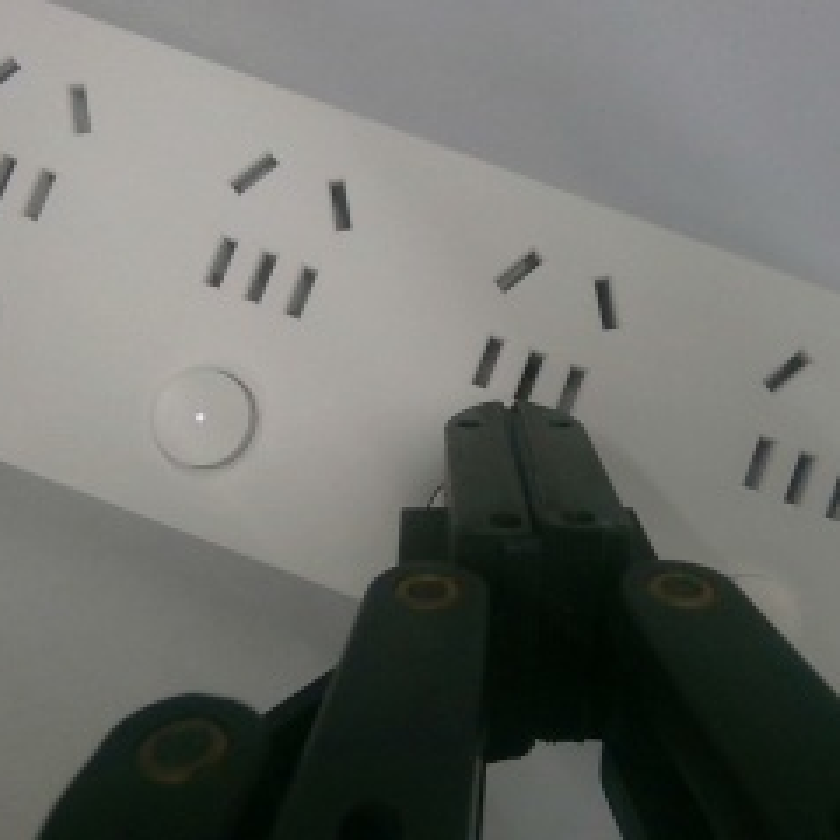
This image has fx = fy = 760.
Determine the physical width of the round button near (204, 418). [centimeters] ~1.4 cm
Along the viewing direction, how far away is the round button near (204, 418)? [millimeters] ~110 mm
